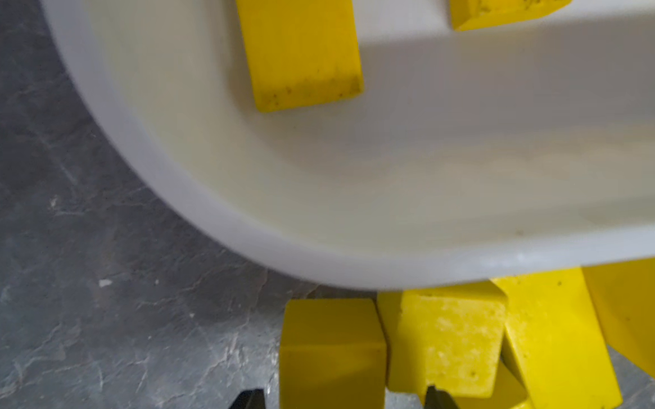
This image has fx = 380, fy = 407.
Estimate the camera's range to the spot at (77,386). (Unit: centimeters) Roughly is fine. 13
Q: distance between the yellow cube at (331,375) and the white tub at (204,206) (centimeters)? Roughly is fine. 7
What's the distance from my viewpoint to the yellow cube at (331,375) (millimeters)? 102
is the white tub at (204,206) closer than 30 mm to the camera No
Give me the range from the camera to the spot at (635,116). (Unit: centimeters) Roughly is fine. 12
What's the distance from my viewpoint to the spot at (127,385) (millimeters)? 130
